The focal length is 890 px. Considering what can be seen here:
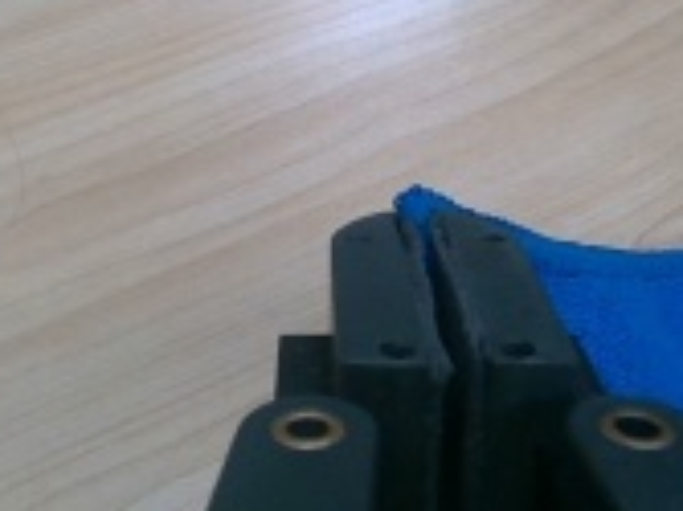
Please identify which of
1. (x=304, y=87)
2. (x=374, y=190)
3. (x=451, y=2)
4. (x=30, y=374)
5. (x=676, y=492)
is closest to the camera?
(x=676, y=492)

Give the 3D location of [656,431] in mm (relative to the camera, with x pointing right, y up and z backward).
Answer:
(26, -14, -73)

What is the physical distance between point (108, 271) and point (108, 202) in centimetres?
2.4

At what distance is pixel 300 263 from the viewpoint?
0.795ft

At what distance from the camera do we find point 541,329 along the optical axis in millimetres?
84

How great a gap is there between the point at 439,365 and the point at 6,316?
0.567ft

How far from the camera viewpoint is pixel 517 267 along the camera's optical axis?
0.097 metres

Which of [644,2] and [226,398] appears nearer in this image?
[226,398]

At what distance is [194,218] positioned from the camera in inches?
9.75

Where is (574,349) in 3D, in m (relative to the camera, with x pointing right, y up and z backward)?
(0.021, -0.008, -0.081)

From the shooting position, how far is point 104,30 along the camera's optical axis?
0.944 feet

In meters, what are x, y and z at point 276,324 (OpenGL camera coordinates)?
(-0.017, -0.018, -0.231)

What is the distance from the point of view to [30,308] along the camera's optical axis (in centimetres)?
22.7

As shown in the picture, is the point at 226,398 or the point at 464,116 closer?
the point at 226,398

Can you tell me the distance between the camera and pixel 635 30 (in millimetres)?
310

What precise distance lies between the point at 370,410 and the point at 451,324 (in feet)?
0.051

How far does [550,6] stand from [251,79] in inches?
4.43

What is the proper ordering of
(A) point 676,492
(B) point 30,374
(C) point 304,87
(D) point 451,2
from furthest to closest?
(D) point 451,2 → (C) point 304,87 → (B) point 30,374 → (A) point 676,492

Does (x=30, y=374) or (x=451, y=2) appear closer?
(x=30, y=374)

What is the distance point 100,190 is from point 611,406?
0.201 metres

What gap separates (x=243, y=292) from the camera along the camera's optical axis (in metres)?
0.236

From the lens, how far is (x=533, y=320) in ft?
0.280

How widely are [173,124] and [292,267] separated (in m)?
0.063
